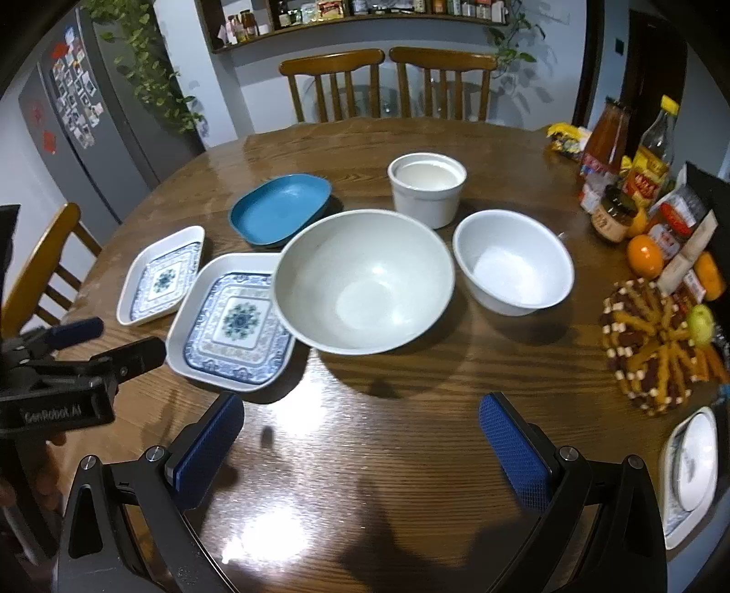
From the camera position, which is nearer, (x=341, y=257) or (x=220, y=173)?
(x=341, y=257)

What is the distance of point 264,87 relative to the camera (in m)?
1.016

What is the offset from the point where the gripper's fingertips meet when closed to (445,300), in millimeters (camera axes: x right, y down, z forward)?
(55, -45, 59)

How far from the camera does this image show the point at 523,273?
0.832 feet

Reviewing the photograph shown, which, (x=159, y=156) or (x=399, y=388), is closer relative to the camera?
(x=399, y=388)

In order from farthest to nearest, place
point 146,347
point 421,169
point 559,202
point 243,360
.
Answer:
point 559,202 → point 421,169 → point 243,360 → point 146,347

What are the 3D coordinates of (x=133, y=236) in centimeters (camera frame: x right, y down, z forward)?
(-45.3, -15.0, 40.3)

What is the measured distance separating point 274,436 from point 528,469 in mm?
190

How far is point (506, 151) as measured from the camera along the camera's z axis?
0.409 m

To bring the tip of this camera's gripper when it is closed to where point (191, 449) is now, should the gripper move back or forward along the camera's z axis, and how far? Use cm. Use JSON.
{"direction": "back", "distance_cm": 6.3}

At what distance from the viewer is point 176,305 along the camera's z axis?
0.911 feet

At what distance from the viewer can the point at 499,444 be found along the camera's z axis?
87 millimetres

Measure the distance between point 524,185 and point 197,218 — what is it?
518 mm

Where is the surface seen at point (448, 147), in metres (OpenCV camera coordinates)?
(0.149, -0.289, 0.417)

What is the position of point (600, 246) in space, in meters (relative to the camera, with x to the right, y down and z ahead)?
(0.322, -0.089, 0.273)

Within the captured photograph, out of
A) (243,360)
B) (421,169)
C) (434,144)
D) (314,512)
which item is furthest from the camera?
(434,144)

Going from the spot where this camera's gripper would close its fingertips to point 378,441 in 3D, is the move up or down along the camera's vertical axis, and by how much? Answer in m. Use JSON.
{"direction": "down", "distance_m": 0.060}

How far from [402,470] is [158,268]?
1.311ft

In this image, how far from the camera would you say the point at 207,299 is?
0.281 m

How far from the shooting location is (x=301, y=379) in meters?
0.227

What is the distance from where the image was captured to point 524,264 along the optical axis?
0.836ft

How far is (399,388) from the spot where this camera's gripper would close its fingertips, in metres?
0.093

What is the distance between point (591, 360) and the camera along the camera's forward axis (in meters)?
0.202

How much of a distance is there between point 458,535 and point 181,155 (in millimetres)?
1651

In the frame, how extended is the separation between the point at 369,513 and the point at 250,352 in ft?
0.559

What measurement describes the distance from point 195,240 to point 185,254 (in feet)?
0.084

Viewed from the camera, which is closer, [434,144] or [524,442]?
[524,442]
